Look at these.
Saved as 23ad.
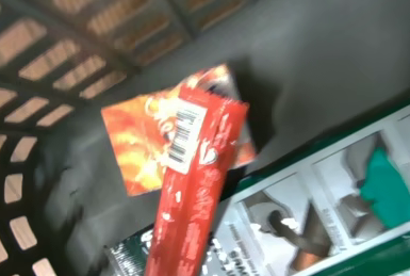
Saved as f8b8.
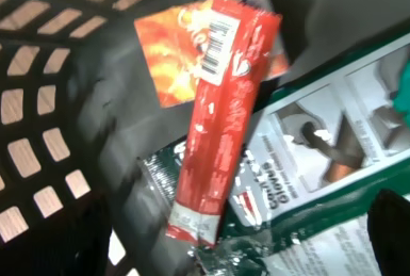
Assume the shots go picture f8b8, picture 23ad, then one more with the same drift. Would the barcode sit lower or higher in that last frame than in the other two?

lower

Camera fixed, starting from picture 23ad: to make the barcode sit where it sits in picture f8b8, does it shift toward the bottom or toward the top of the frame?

toward the top

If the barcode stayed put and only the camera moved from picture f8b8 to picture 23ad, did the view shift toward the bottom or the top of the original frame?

the top

